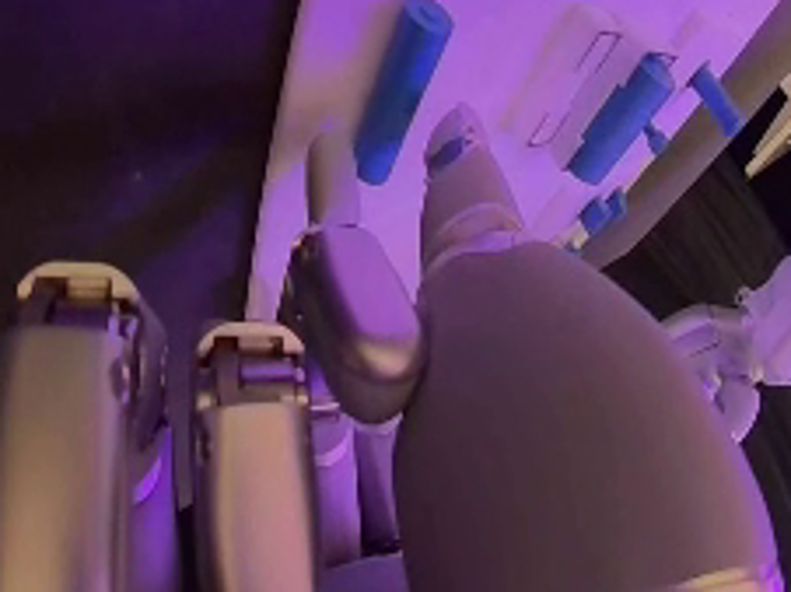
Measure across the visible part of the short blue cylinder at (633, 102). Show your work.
Actual size ≈ 6.1 cm
Edge pixels: (579, 173), (667, 60)
Apparent size = √((667 − 579)² + (173 − 60)²) = 143 px
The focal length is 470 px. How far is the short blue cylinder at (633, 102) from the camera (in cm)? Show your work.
Distance = focal length × actual size / apparent size = 470 × 6.1 / 143 = 20.0 cm
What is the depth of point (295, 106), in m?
0.126
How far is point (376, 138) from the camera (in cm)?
13.7
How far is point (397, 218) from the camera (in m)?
0.208
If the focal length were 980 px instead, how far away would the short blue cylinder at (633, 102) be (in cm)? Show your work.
Distance = focal length × actual size / apparent size = 980 × 6.1 / 143 = 41.8 cm
